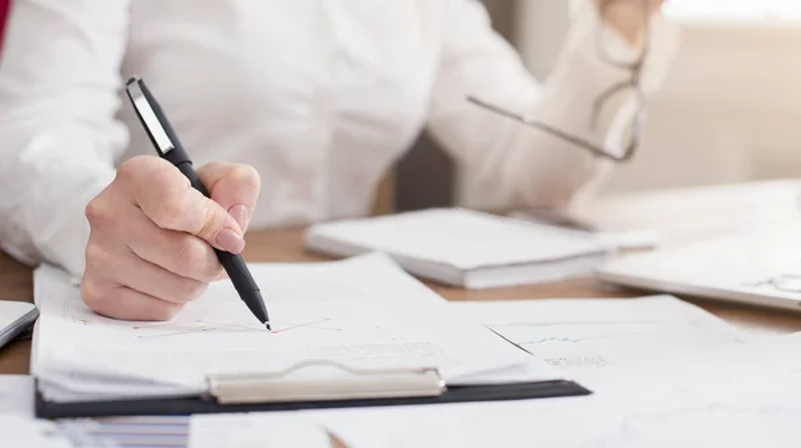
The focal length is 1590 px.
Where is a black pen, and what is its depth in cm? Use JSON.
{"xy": [184, 166], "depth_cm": 80.4}
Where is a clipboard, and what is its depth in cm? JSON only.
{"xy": [311, 394], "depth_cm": 65.2}
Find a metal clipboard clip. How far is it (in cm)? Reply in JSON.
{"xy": [326, 386], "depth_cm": 65.5}
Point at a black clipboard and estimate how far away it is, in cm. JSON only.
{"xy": [223, 408], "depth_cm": 64.0}
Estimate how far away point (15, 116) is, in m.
1.006
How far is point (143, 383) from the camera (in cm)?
64.7
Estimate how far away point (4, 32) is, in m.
1.033
